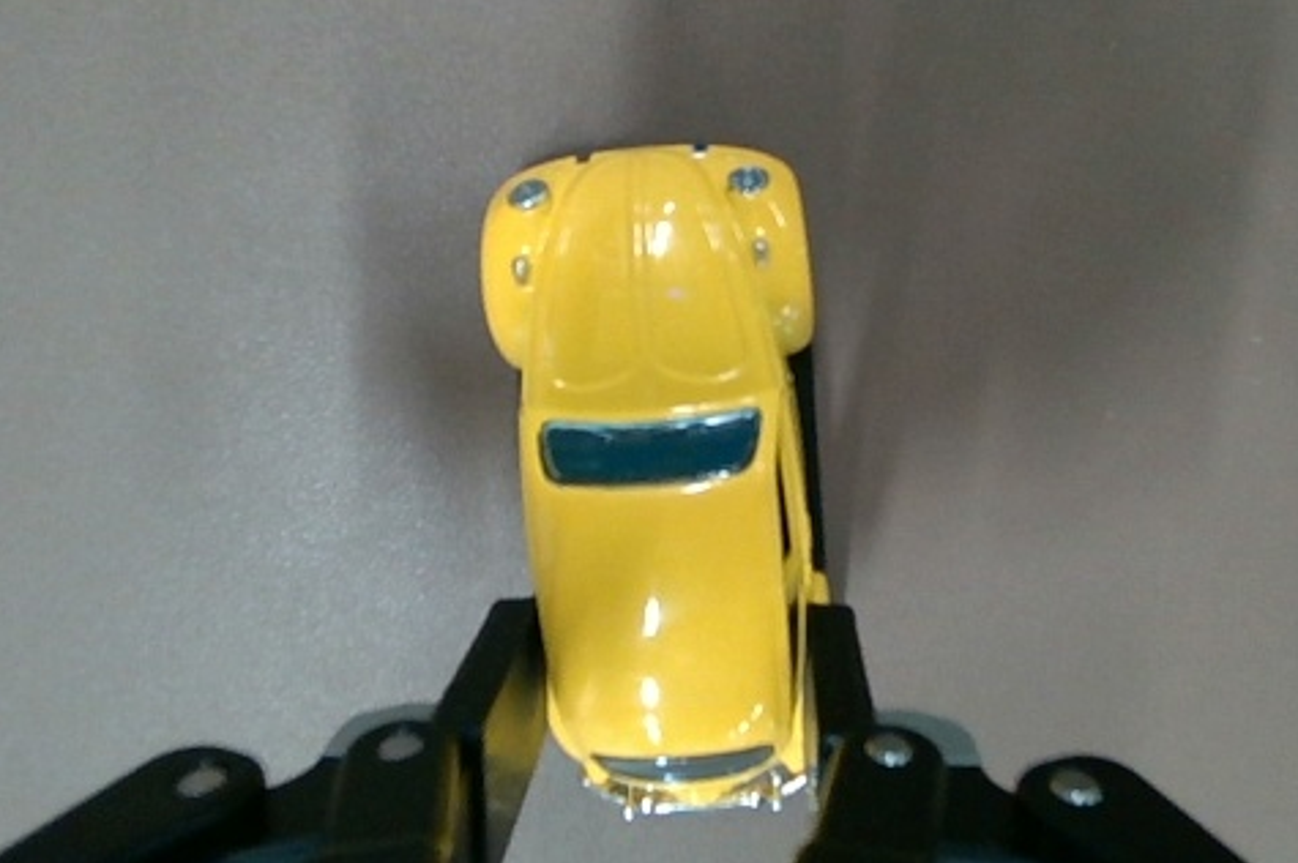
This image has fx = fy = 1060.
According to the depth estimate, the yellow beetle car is 15 cm from the camera.
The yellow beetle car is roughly 4 cm across.
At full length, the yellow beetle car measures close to 9 cm.
